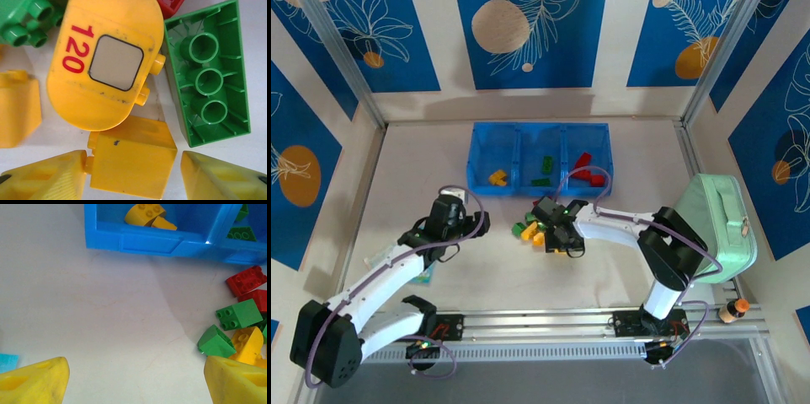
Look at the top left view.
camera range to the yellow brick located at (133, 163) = 3.1 in
